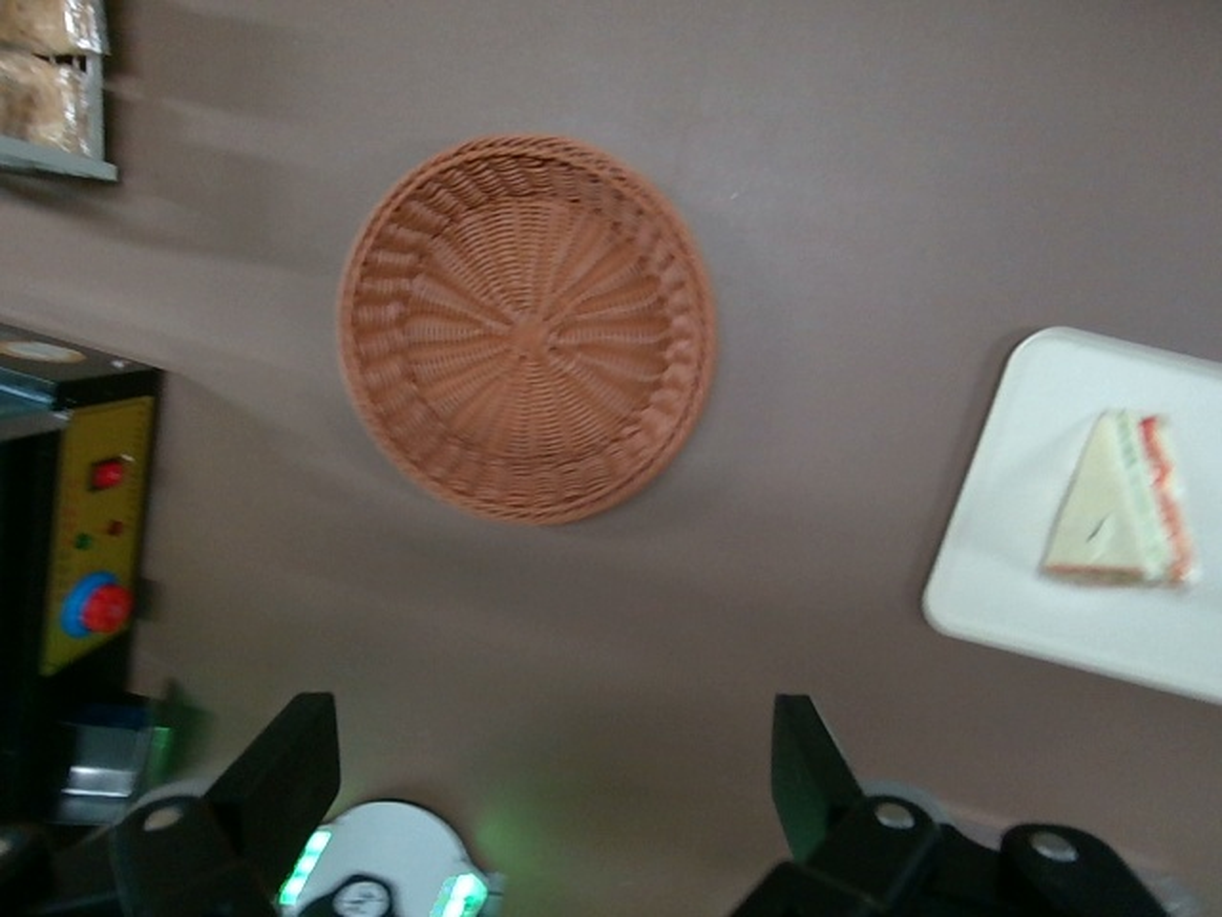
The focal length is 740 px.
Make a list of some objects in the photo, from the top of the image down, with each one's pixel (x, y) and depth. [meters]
gray metal rack: [90, 67]; 0.571 m
packaged bread: [42, 102]; 0.566 m
brown wicker basket: [527, 333]; 0.611 m
black yellow machine: [77, 423]; 0.565 m
white rectangular tray: [986, 585]; 0.627 m

